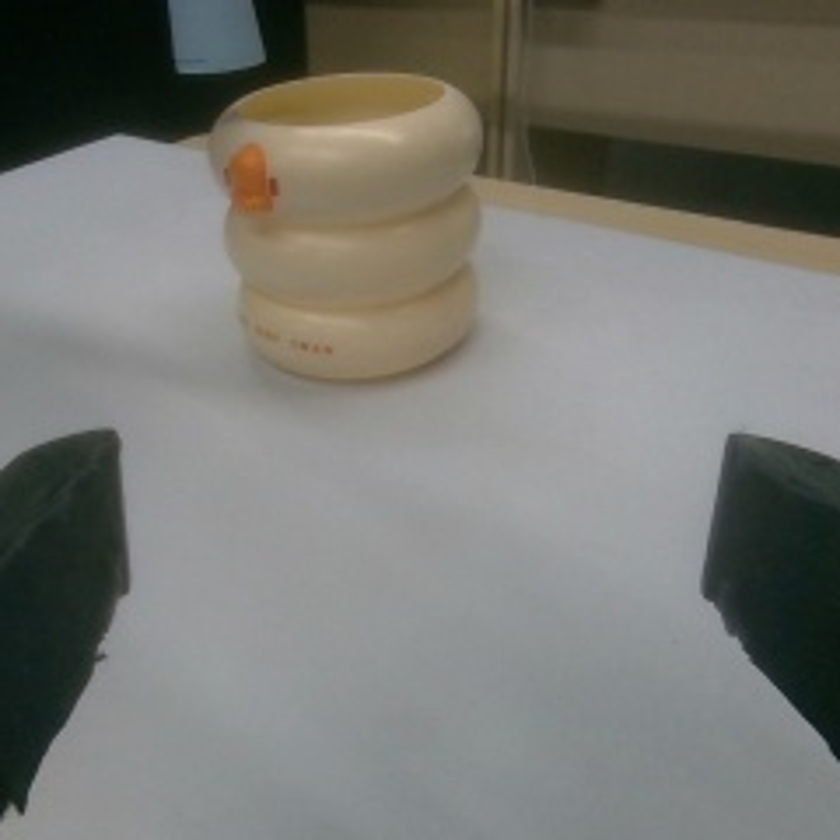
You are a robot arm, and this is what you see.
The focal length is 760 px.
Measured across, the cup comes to 10 centimeters.
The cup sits 27 centimeters from the camera.
